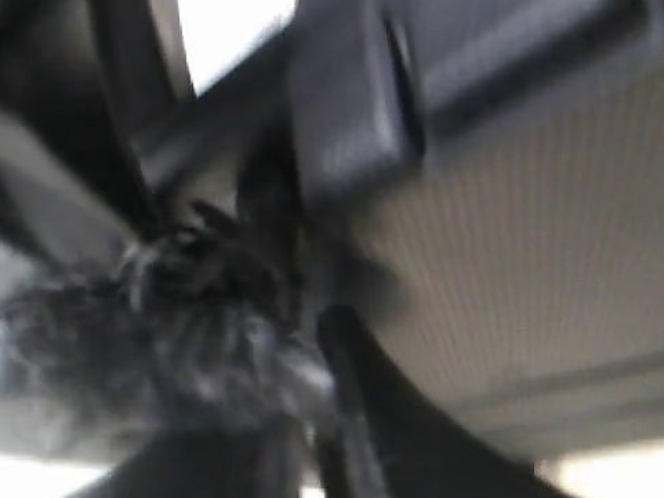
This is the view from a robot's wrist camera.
Operator: The black case at (x=528, y=182) — depth?
[A] 48.0 cm
[B] 16.3 cm
[C] 28.0 cm
[D] 9.5 cm
Robot: [D]
Operator: Let me know the depth of point (x=635, y=93).
[A] 16.5 cm
[B] 3.9 cm
[C] 8.0 cm
Robot: [C]
Operator: Out of point (x=561, y=415) and point (x=583, y=173), which one is the farther away?
[A] point (x=583, y=173)
[B] point (x=561, y=415)
Robot: [B]
